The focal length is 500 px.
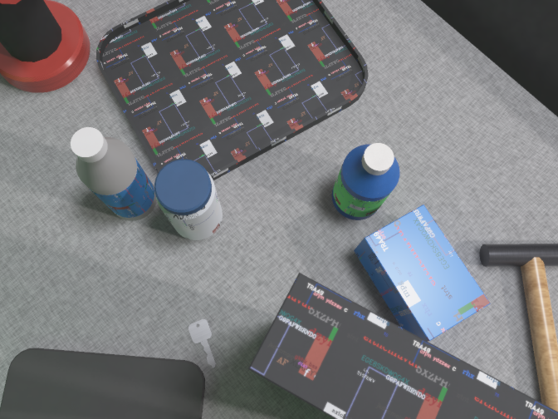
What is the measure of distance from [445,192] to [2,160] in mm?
562

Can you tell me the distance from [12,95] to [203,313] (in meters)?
0.39

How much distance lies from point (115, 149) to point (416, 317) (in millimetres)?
348

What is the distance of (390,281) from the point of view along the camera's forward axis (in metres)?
0.53

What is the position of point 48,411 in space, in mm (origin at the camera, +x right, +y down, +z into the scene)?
(-250, 220, 539)

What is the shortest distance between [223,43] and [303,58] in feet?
0.36

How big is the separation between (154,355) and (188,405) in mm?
68

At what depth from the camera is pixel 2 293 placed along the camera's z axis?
22.95 inches

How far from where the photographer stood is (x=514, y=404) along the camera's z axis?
0.26 metres

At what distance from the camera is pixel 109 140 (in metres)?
0.49

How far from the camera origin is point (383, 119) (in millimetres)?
659

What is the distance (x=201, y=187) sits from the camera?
0.50m

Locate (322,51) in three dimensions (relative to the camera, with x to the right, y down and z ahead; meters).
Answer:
(0.059, -0.215, 0.683)

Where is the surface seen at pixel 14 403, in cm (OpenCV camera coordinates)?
(-28.8, 21.1, 54.1)

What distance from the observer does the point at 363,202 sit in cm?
55.0

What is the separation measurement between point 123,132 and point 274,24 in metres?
0.26

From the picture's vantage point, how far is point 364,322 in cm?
27.1

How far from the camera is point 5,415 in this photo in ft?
1.76
